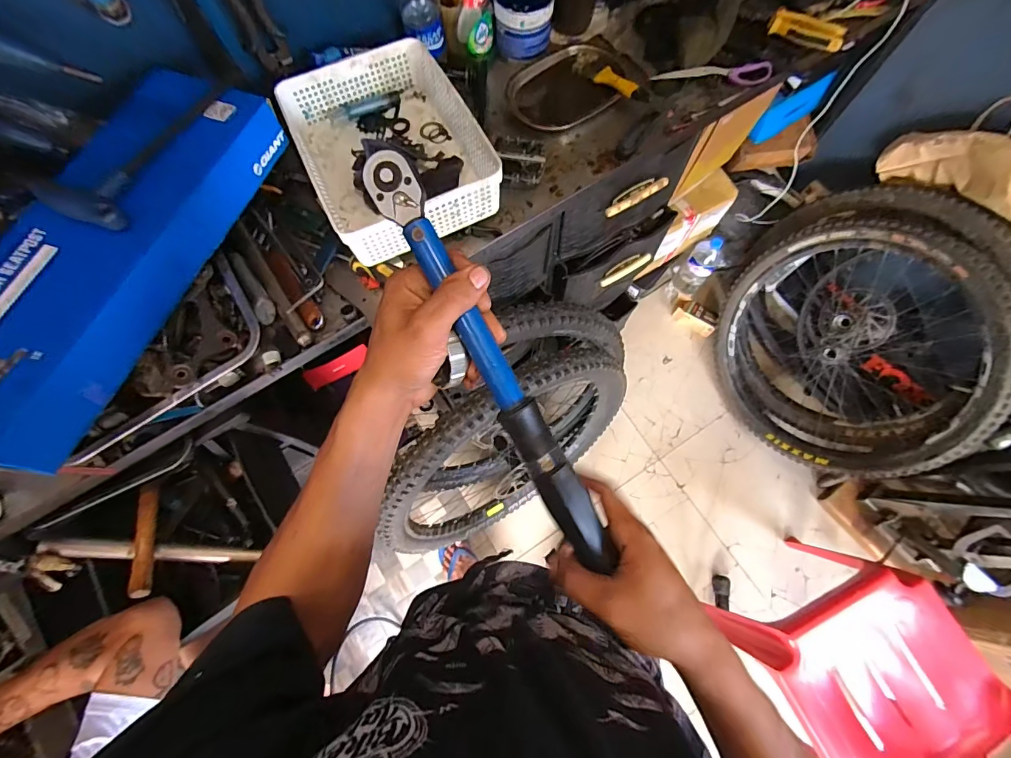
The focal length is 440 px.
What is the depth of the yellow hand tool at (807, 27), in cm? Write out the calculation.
Edge pixels: (770, 20), (845, 43)
Actual size parallel to the image plane ≈ 13.6 cm
Size in pixels = √((845 − 770)² + (43 − 20)²) = 78 px
Depth = focal length × actual size ÷ size in pixels = 440 × 13.6 ÷ 78 = 76.7 cm
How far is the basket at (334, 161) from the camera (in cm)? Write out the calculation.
Edge pixels: (365, 51), (446, 236)
Actual size parallel to the image plane ≈ 31.1 cm
Size in pixels = √((446 − 365)² + (236 − 51)²) = 202 px
Depth = focal length × actual size ÷ size in pixels = 440 × 31.1 ÷ 202 = 67.7 cm
